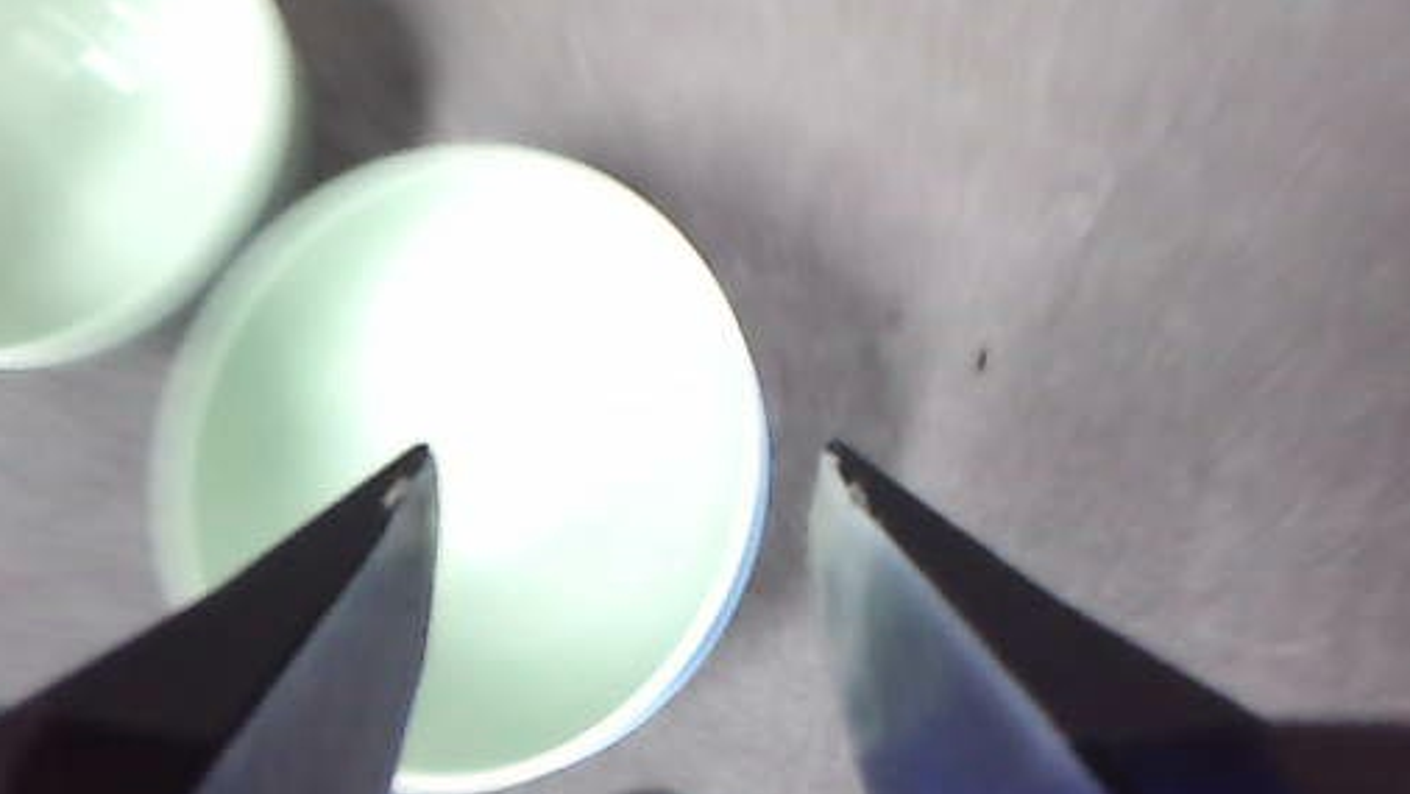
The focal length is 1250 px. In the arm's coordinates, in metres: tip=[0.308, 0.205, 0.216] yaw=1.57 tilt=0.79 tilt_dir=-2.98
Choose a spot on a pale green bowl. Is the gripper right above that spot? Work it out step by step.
Pale green bowl: pixel (463, 463)
Going straight down, the gripper lands at: (745, 647)
Offset right in the picture ≈ -0.073 m
Offset up in the picture ≈ 0.045 m
Picture right, in the arm's axes = (cos(yaw), sin(yaw)) = (cos(1.57), sin(1.57)) = (0.001, 1.000)
Picture up, in the arm's axes = (-sin(yaw), cos(yaw)) = (-1.000, 0.001)
Move = offset right · picture right + offset up · picture up = -0.073 · (0.001, 1.000) + 0.045 · (-1.000, 0.001) = (-0.045, -0.073) m
New position = tip + move = (0.308, 0.205) + (-0.045, -0.073) = (0.263, 0.132) m
Length of the move = √((-0.045)² + (-0.073)²) = 0.086 m
Lined up (within 0.02 m)? 0.086 ≥ 0.02, so no
